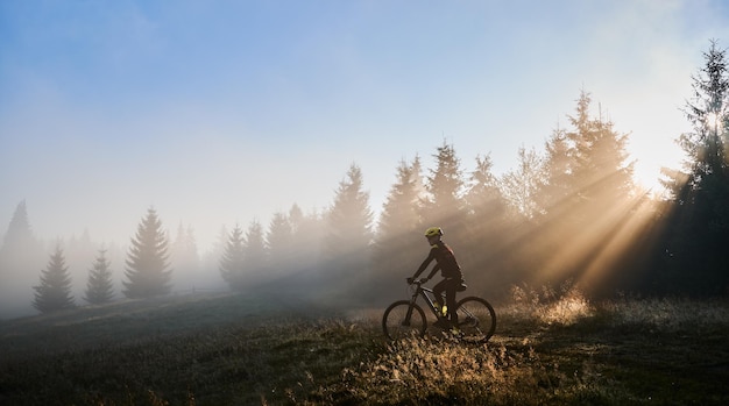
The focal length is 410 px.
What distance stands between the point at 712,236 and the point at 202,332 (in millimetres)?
25681

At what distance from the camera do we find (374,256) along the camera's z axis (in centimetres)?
3784

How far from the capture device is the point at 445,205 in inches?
1341

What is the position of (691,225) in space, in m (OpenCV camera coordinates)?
(15.86, 1.07, 19.81)

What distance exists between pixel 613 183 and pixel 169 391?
27.7 m

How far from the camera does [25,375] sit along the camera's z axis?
42.3 feet

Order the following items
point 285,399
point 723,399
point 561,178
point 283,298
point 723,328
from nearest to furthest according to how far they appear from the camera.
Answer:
point 723,399
point 285,399
point 723,328
point 561,178
point 283,298

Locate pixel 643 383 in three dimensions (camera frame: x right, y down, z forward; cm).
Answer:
(419, 271, 614)

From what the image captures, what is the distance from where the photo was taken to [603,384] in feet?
19.7

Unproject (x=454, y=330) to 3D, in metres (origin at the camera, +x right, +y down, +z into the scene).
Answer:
(2.02, 2.87, 9.16)

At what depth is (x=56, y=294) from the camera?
198ft

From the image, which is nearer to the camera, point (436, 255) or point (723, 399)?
point (723, 399)

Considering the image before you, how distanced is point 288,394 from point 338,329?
5782 millimetres

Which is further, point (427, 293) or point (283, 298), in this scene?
point (283, 298)

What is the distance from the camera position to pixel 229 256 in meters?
74.8

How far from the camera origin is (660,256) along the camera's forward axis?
20.6m

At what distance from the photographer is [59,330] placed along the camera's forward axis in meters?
34.9

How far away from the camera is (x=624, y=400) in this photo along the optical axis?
5297 millimetres

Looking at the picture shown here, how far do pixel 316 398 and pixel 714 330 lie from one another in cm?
949

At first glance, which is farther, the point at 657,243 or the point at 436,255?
the point at 657,243

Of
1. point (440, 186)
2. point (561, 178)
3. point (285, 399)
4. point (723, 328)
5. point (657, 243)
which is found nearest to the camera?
point (285, 399)

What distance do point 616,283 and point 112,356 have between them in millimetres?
23405

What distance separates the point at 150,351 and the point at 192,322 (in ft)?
69.9
